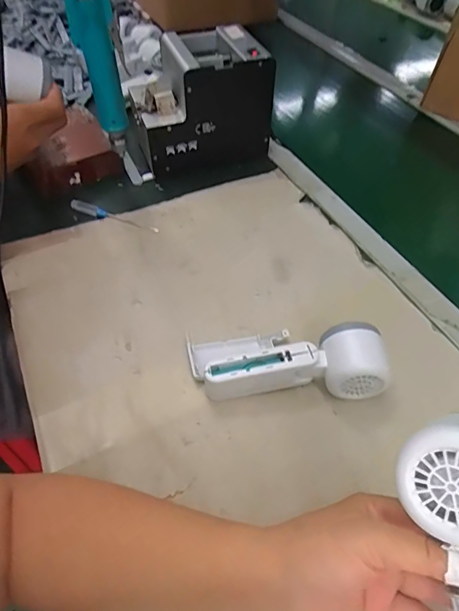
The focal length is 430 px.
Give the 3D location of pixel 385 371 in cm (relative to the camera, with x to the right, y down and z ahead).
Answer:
(13.7, 5.7, 37.7)

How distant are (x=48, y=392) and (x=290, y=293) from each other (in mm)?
268

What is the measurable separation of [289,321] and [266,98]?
0.332 metres

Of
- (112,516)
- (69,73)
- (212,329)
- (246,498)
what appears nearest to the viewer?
(112,516)

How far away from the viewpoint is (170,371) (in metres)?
0.422

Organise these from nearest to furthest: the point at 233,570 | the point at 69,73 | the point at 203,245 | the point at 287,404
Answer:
the point at 233,570, the point at 287,404, the point at 203,245, the point at 69,73

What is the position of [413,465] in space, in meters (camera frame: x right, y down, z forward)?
(0.096, 0.083, 0.225)

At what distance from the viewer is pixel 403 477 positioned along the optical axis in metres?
0.227

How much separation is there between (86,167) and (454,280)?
84.7 centimetres

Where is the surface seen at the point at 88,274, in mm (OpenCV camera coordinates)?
(-162, -36, 492)

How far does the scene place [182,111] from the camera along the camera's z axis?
1.915 ft

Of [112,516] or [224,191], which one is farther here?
[224,191]

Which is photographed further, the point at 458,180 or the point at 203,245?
the point at 458,180

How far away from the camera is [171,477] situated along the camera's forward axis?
354mm

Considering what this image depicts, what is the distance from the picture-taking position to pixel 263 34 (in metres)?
1.124

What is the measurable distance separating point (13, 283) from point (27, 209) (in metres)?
0.155

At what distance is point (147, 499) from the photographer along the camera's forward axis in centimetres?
28.5

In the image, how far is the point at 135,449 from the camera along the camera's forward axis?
0.368 metres

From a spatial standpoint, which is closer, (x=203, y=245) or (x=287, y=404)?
(x=287, y=404)

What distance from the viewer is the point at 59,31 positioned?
94.9 cm

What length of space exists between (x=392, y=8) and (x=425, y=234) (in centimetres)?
69.3

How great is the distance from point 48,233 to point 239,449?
1.167ft

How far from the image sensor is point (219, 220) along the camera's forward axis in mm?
567
